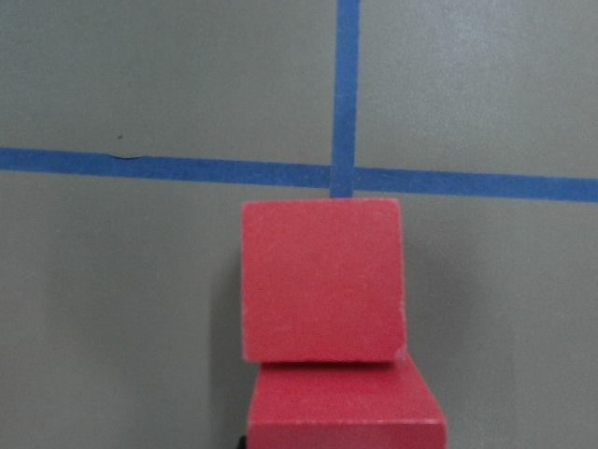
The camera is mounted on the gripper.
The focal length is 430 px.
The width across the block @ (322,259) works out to 5.0 cm.
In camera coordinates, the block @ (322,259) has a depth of 13.4 cm.
